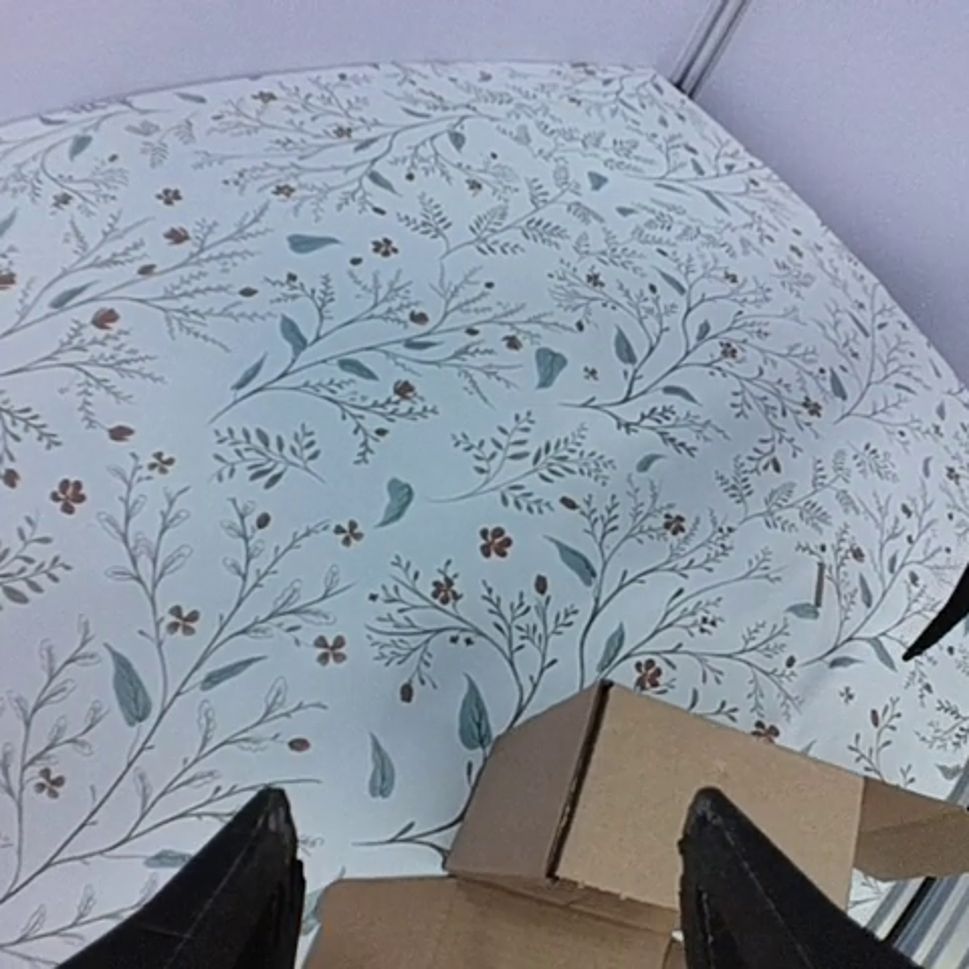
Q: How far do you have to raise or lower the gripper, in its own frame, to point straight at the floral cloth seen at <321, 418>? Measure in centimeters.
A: Down 2.6 cm.
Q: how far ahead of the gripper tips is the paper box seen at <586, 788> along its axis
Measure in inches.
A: 2.4 in.
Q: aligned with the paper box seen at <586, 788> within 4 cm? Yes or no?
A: No.
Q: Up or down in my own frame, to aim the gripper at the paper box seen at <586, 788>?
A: Down.
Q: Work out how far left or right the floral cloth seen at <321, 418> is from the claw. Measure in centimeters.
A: Left 8.2 cm.
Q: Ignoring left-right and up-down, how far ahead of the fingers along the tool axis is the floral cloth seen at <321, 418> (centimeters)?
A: 24.5 cm.
